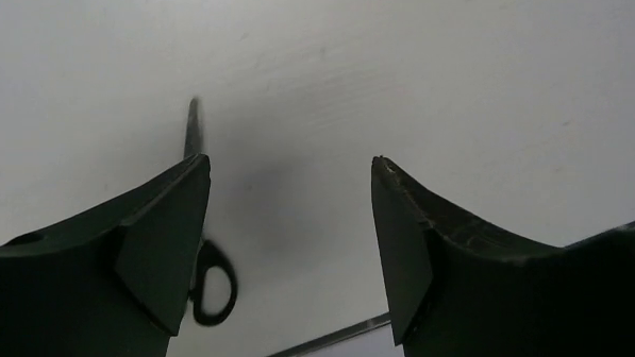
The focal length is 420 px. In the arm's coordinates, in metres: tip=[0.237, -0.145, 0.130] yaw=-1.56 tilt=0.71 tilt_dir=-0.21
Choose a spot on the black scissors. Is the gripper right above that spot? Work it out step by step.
Black scissors: pixel (211, 257)
Where the gripper would land: (261, 108)
Gap right in the picture ≈ -0.036 m
Gap up in the picture ≈ -0.101 m
Picture right, in the arm's axes = (cos(yaw), sin(yaw)) = (cos(-1.56), sin(-1.56)) = (0.011, -1.000)
Picture up, in the arm's axes = (-sin(yaw), cos(yaw)) = (1.000, 0.011)
Move = gap right * picture right + gap up * picture up = -0.036 * (0.011, -1.000) + (-0.101) * (1.000, 0.011) = (-0.101, 0.035) m
Goal = tip + move = (0.237, -0.145) + (-0.101, 0.035) = (0.136, -0.110) m
Length of the move = sqrt((-0.101)^2 + 0.035^2) = 0.107 m
Lined up (within 0.02 m)? 0.107 >= 0.02, so no
